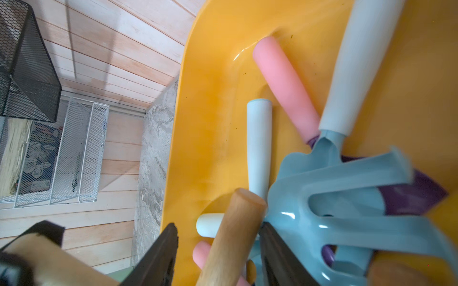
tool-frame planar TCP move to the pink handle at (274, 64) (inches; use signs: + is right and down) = 2, -3
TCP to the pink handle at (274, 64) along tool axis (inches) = 3
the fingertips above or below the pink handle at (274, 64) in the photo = below
